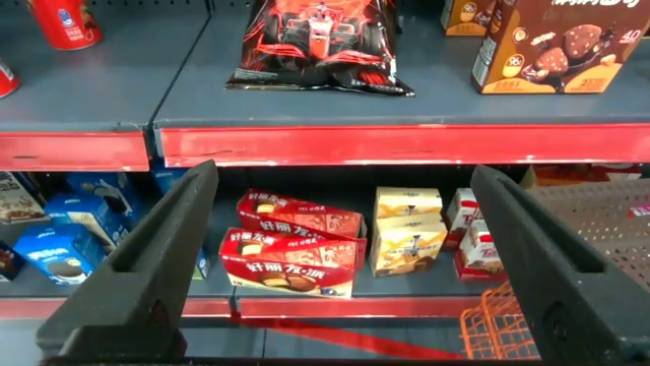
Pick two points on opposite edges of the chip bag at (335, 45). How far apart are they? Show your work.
Actual size ≈ 16.9 cm
Edge pixels: (243, 41), (395, 48)
Apparent size = √((395 − 243)² + (48 − 41)²) = 152 px
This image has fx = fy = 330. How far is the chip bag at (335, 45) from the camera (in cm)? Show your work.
Depth = focal length × actual size ÷ apparent size = 330 × 16.9 ÷ 152 = 36.7 cm
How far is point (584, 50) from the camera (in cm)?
35.6
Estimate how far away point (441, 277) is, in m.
0.706
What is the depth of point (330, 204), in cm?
75.8
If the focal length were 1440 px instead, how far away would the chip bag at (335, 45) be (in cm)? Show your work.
Depth = focal length × actual size ÷ apparent size = 1440 × 16.9 ÷ 152 = 160.1 cm
